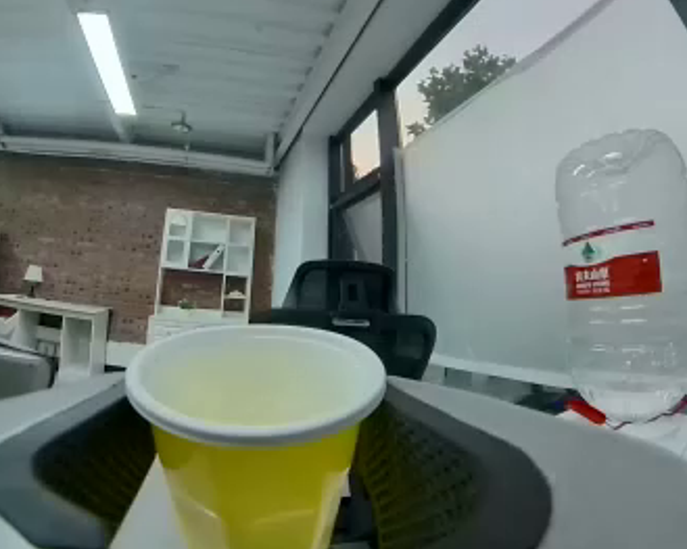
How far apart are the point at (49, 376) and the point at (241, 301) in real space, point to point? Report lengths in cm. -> 311 centimetres
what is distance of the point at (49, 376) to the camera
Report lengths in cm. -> 14 centimetres
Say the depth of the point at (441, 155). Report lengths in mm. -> 1581 millimetres
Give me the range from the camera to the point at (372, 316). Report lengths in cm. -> 82 centimetres
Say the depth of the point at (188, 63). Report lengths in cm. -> 187 centimetres
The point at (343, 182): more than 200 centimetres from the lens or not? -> yes
